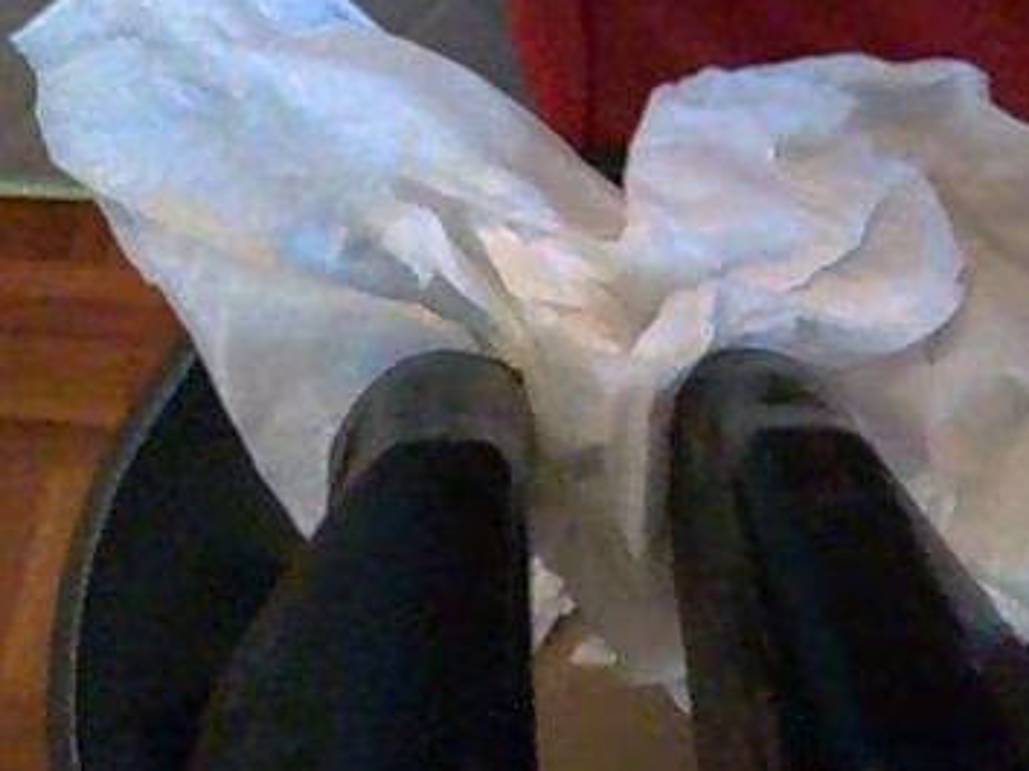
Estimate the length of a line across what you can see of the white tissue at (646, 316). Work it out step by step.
True size ≈ 5.5 cm
Opposite edges: (620, 659), (664, 88)
Size in pixels = √((664 - 620)² + (659 - 88)²) = 573 px
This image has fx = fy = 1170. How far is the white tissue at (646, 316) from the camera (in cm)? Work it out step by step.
Distance = focal length × true size / size in pixels = 1170 × 5.5 / 573 = 11.2 cm
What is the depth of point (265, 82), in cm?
10.9
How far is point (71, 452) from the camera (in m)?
0.66
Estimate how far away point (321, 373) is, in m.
0.11
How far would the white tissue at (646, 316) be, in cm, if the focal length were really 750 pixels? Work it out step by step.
Distance = focal length × true size / size in pixels = 750 × 5.5 / 573 = 7.2 cm
